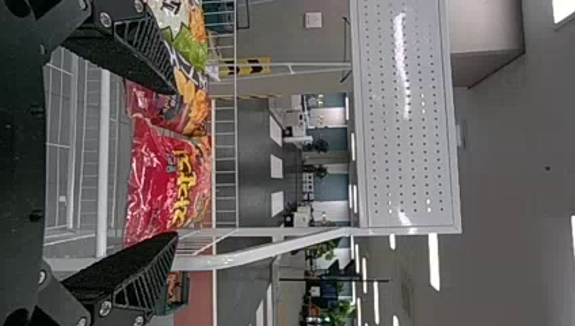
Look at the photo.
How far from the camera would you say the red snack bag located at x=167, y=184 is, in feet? 1.3 feet
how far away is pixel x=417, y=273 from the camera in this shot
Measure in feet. 15.3 feet
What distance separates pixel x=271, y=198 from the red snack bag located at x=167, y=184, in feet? 23.4 feet
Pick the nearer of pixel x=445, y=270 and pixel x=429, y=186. pixel x=429, y=186
